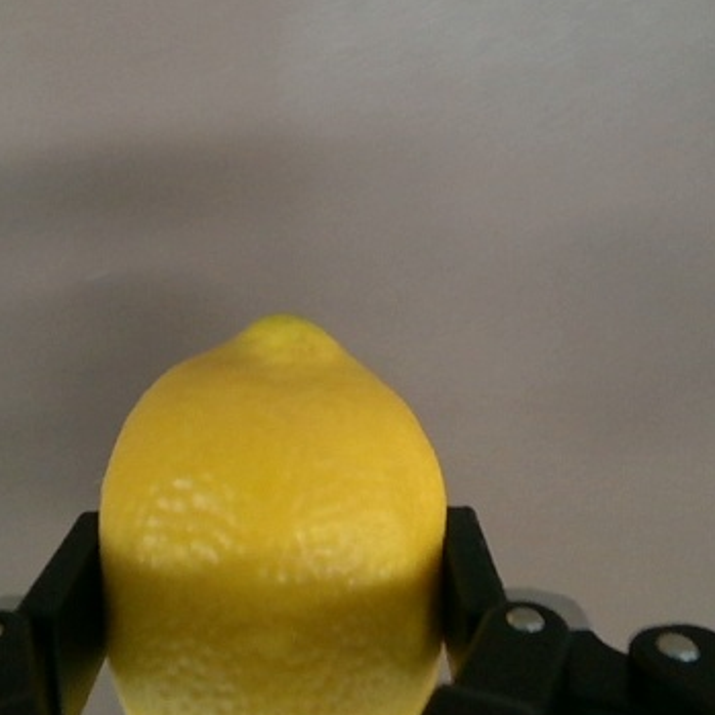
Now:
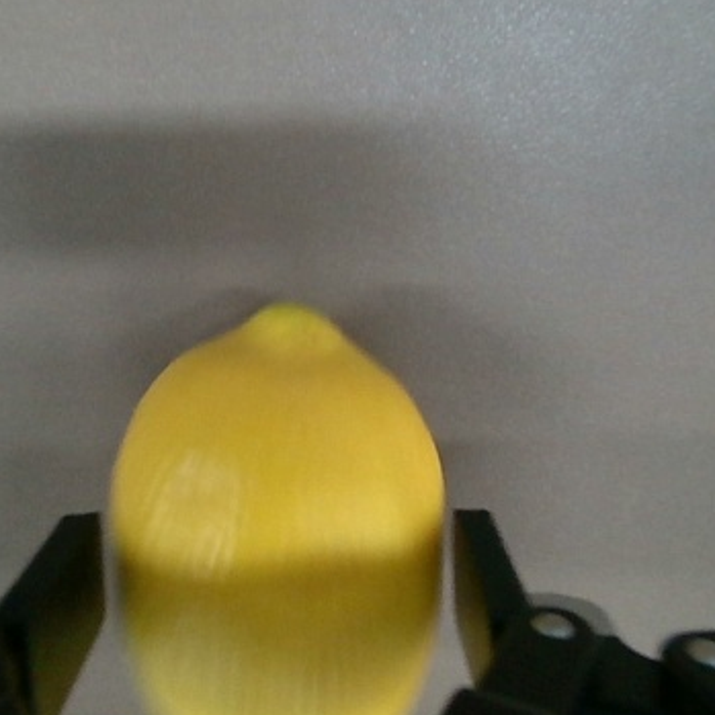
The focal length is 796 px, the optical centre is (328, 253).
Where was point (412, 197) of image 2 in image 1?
[598, 68]
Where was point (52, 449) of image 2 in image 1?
[373, 261]
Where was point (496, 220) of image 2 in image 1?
[651, 77]
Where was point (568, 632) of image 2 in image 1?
on the gripper
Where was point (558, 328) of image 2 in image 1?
[694, 144]
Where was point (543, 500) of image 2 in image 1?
[692, 259]
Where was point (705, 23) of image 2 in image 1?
out of view
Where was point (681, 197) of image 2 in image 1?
out of view
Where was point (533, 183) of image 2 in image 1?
[673, 51]
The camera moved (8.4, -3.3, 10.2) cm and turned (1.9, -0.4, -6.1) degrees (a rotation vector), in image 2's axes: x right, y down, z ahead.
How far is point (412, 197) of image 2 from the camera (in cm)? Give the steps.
In image 1: (598, 68)
Lens distortion: small
Corrected for the turn = (598, 68) rotated by (-1.9, 0.4, 6.1) degrees = (619, 125)
Disparity in x = 619 - 412 = 207 px
Pixels from centre = 619 - 328 = 291 px
Depth = (focal length * move right - pixels from centre * move ahead) / disparity = (796 * 8.4 - 291 * 10.2) / 207 = (6686.4 - 2968.2) / 207 = 3718.2 / 207 = 18.0 cm
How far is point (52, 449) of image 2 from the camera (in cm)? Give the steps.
In image 1: (373, 261)
Lens distortion: small
Corrected for the turn = (373, 261) rotated by (-1.9, 0.4, 6.1) degrees = (376, 292)
Disparity in x = 376 - 52 = 324 px
Pixels from centre = 376 - 328 = 48 px
Depth = (focal length * move right - pixels from centre * move ahead) / disparity = (796 * 8.4 - 48 * 10.2) / 324 = (6686.4 - 489.6) / 324 = 6196.8 / 324 = 19.1 cm
